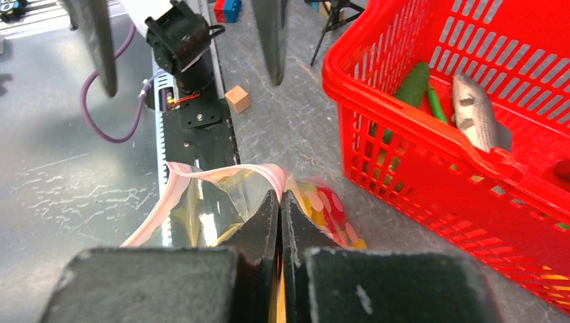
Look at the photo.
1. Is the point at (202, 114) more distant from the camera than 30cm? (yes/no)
Yes
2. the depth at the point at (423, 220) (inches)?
Around 14.6in
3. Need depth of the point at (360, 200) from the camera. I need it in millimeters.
Around 426mm
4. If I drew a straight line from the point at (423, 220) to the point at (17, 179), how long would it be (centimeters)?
Around 64.2cm
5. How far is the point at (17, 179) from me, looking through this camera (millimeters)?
Around 486mm
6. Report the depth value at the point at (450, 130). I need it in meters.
Around 0.196m
